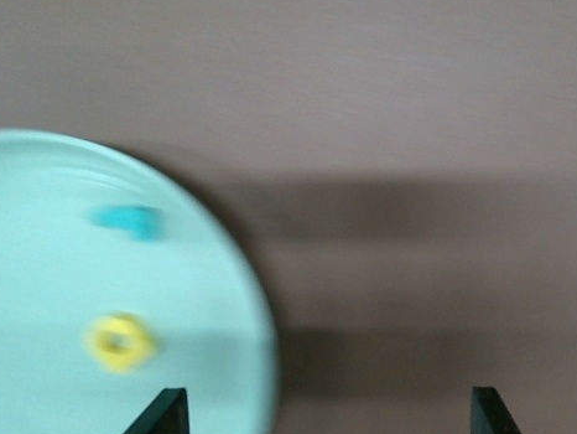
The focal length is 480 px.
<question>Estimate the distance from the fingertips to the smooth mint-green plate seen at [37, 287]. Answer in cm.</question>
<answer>15.7 centimeters.</answer>
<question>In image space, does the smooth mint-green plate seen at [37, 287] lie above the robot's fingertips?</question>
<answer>Yes.</answer>
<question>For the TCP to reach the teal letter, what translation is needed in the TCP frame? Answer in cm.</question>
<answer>9.4 centimeters left, 5.6 centimeters up and 5.5 centimeters forward.</answer>
